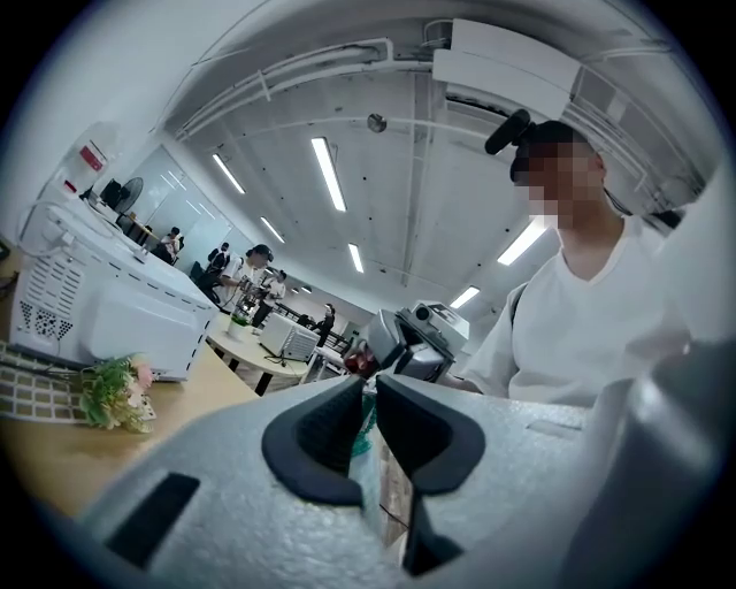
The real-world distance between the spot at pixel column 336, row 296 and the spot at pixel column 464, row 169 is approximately 478 cm.
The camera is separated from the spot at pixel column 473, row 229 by 264 cm.
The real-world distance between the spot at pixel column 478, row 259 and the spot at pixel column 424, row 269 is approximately 143 cm.
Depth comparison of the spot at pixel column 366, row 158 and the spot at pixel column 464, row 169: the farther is the spot at pixel column 366, row 158.
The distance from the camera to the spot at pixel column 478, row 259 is 313 cm.
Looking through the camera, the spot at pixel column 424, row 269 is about 433 cm away.
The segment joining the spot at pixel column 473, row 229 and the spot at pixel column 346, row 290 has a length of 414 cm.
